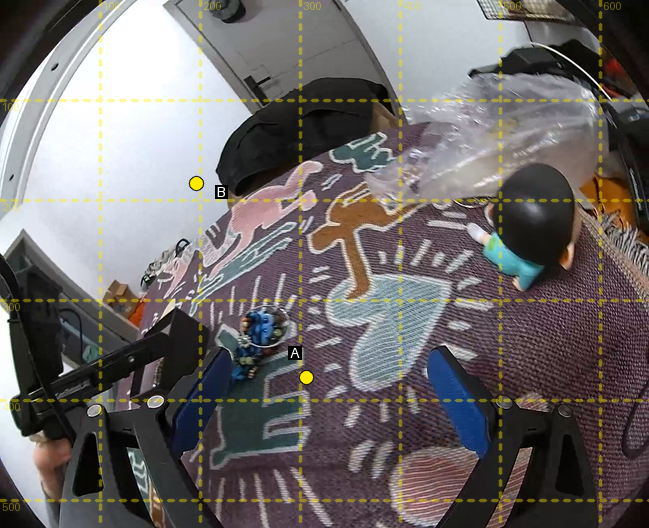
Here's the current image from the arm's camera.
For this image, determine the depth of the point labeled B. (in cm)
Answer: 151.5 cm
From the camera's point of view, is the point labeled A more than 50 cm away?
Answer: no
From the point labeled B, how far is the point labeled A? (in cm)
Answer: 178.0 cm
